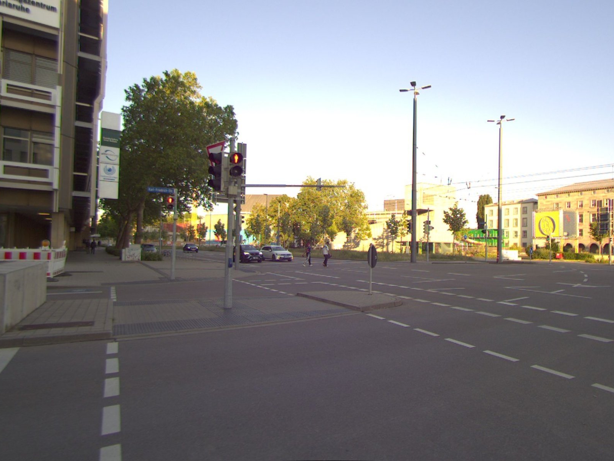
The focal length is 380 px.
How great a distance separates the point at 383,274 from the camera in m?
17.2

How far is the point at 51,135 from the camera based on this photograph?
73.1 ft

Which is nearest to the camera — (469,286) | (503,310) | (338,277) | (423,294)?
(503,310)

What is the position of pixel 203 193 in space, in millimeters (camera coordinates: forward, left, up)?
(45913, 12302, 4253)

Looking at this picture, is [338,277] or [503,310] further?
[338,277]

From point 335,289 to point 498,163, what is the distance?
34.9 m

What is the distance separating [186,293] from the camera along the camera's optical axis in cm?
1040

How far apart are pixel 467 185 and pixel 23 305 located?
3596 centimetres

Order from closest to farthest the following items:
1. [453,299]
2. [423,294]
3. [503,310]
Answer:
[503,310]
[453,299]
[423,294]

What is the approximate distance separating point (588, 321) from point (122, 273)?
16.3m

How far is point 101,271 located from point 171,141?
18629 mm

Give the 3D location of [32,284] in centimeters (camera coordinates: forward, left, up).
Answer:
(733, 507, -97)

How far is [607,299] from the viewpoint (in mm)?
9234

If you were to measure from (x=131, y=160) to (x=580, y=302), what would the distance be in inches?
1446

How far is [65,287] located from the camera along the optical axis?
40.3 ft

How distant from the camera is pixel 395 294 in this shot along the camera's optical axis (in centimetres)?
930

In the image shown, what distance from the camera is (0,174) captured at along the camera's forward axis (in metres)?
20.2

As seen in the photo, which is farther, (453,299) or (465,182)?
(465,182)

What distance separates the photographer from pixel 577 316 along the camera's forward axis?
7191 millimetres

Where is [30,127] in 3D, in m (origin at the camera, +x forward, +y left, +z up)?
(21.69, 15.08, 5.39)

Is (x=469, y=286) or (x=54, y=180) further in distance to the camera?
(x=54, y=180)

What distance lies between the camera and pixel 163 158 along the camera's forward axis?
30696 mm

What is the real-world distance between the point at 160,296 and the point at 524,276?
14.8m
